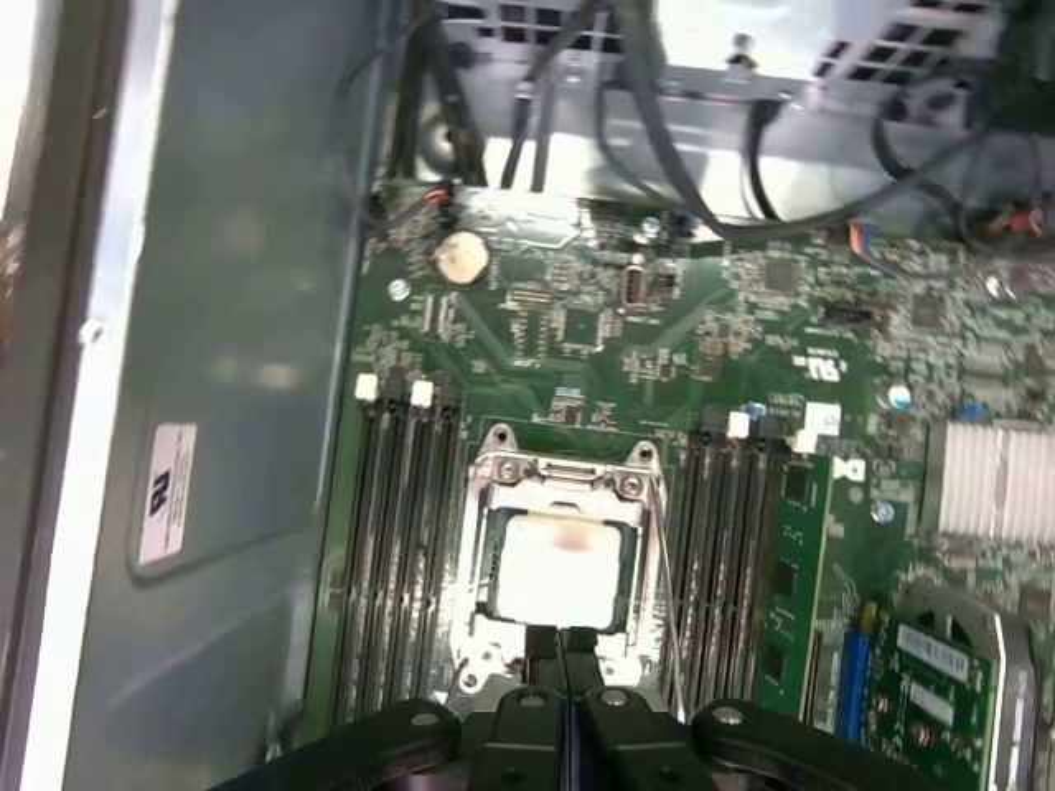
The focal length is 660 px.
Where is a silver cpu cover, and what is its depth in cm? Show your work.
Location: (562, 534)
Edges: (458, 558), (659, 560)
Apparent size = √((659 − 458)² + (560 − 558)²) = 201 px
Actual size ≈ 7.6 cm
Distance from the camera = focal length × actual size / apparent size = 660 × 7.6 / 201 = 25.0 cm
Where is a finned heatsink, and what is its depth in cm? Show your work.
Location: (991, 473)
Edges: (989, 425), (989, 538)
Apparent size = 538 − 425 = 113 px
Actual size ≈ 4.2 cm
Distance from the camera = focal length × actual size / apparent size = 660 × 4.2 / 113 = 24.5 cm
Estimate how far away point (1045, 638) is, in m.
0.245
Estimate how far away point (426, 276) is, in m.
0.255
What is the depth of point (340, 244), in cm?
23.9
